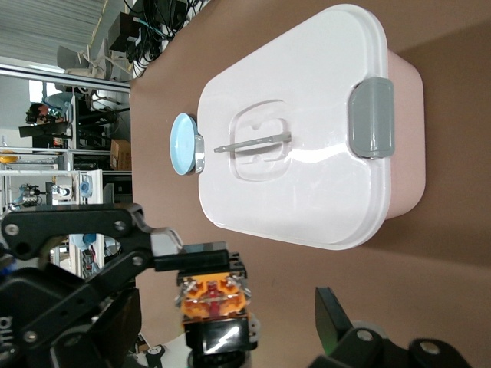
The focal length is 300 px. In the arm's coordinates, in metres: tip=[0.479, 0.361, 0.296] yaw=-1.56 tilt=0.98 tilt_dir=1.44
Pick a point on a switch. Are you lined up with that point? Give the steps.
Switch: pixel (213, 296)
Going straight down, the gripper lands at: (454, 235)
Gap right in the image ≈ -0.022 m
Gap up in the image ≈ -0.009 m
Image right, in the arm's axes = (cos(yaw), sin(yaw)) = (cos(-1.56), sin(-1.56)) = (0.011, -1.000)
Image up, in the arm's axes = (-sin(yaw), cos(yaw)) = (1.000, 0.011)
Move = gap right × image right + gap up × image up = -0.022 × (0.011, -1.000) + (-0.009) × (1.000, 0.011) = (-0.009, 0.022) m
Target = tip + move = (0.479, 0.361) + (-0.009, 0.022) = (0.470, 0.383) m
Length of the move = √((-0.009)² + 0.022²) = 0.024 m
Lined up (within 0.02 m)? 0.024 ≥ 0.02, so no
